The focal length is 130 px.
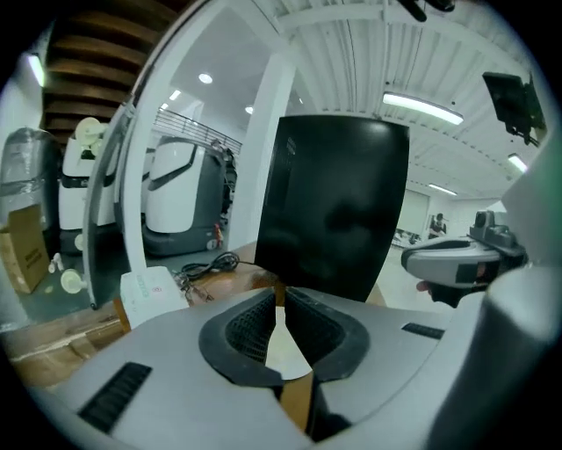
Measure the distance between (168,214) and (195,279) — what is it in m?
1.107

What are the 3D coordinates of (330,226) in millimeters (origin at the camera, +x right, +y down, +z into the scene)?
(135, 5, 355)

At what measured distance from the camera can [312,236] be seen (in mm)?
379

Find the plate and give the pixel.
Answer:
(285,351)

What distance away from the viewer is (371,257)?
1.038ft

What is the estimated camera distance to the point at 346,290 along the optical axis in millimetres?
350

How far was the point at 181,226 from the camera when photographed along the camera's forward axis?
1143 mm

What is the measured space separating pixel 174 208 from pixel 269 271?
119.9 cm

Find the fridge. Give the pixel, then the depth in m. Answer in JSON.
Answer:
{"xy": [338, 206], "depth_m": 0.341}

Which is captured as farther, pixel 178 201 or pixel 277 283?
pixel 178 201

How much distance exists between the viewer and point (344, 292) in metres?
0.352

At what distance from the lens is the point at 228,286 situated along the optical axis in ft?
1.212

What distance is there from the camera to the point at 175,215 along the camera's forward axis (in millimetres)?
1081

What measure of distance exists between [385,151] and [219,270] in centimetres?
63.1

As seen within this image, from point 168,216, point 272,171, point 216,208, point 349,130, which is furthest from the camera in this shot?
point 216,208

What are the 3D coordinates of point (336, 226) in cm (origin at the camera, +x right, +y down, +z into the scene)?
(15.0, 0.5, 34.8)

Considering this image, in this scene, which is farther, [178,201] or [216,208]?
[216,208]

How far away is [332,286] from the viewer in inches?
14.42

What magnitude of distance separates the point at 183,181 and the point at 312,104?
9.281 feet
